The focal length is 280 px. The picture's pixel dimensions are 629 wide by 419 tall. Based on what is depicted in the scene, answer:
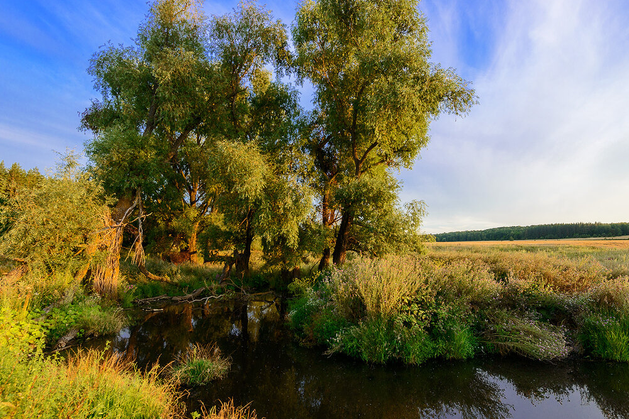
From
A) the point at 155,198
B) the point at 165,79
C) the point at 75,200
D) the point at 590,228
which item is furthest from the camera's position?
the point at 590,228

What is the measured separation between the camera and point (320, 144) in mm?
16747

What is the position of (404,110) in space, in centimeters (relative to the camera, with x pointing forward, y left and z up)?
(1254, -406, 436)

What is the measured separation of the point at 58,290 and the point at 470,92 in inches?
726

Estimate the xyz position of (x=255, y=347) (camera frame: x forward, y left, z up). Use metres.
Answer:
(8.87, 1.83, -4.36)

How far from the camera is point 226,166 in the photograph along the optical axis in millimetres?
13181

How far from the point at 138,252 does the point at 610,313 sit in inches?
732

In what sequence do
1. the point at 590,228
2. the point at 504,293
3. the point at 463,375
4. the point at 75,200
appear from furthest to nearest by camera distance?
the point at 590,228 → the point at 75,200 → the point at 504,293 → the point at 463,375

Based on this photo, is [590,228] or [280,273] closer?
[280,273]

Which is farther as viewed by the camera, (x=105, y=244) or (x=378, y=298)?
(x=105, y=244)

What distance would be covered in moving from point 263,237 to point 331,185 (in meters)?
4.65

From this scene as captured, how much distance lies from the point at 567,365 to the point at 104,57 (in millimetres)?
23732

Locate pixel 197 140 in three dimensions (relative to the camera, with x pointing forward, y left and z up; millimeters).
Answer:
(17752, 7033, 4182)

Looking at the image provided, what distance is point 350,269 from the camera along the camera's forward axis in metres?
10.2

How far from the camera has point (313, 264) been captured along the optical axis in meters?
20.9

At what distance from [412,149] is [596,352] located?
38.1 feet

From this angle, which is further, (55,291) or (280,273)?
(280,273)

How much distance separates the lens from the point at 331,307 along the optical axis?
973cm

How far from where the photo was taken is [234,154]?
1276 centimetres

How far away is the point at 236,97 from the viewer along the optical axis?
1705 centimetres

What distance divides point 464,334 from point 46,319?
12203 mm

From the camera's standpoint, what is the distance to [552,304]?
27.2 feet

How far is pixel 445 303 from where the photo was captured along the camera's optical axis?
27.1 ft
